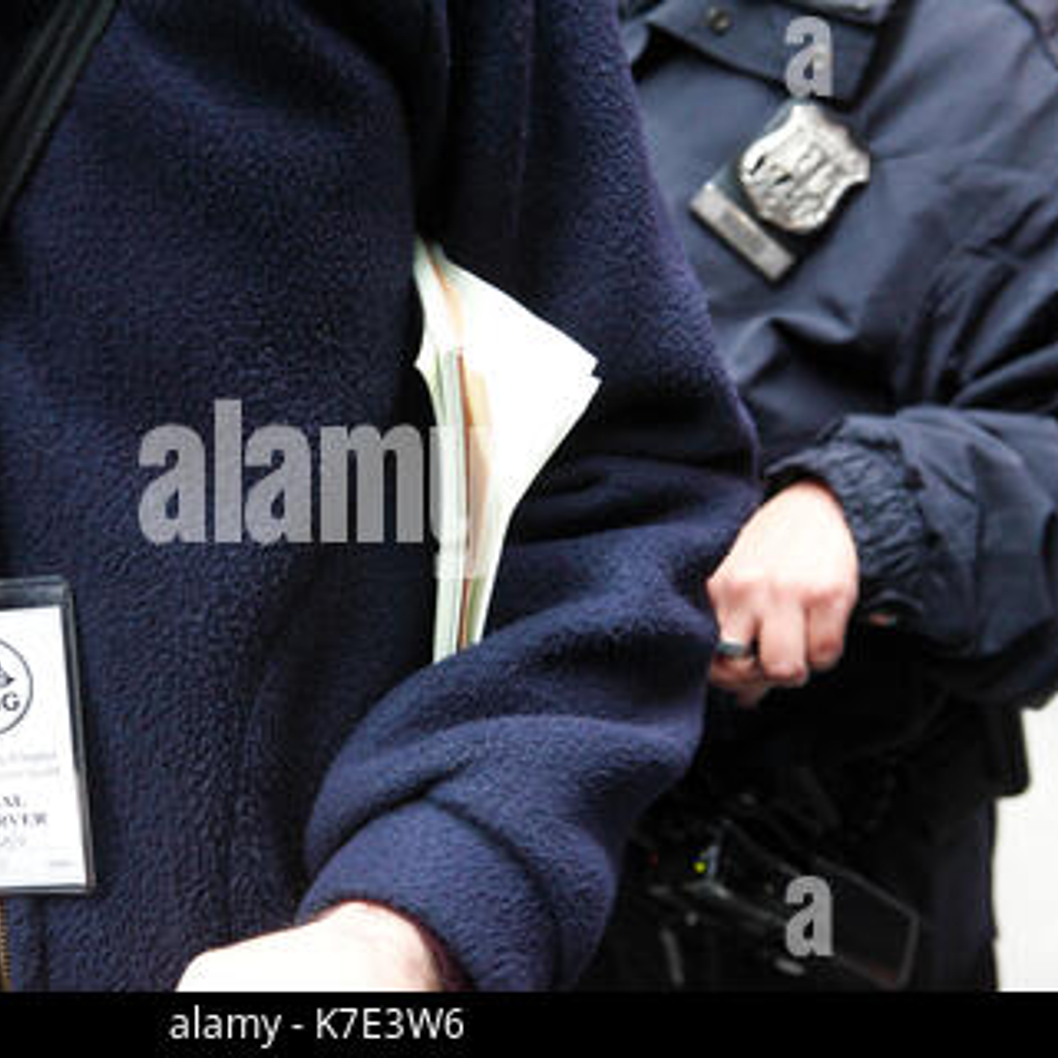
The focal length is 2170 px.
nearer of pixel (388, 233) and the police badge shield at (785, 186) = Pixel (388, 233).
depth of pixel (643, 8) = 142 centimeters.
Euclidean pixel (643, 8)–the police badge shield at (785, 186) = 18 centimeters.
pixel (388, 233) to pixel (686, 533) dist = 17 centimeters.
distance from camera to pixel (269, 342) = 80 centimeters.
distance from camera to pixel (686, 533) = 87 centimeters.
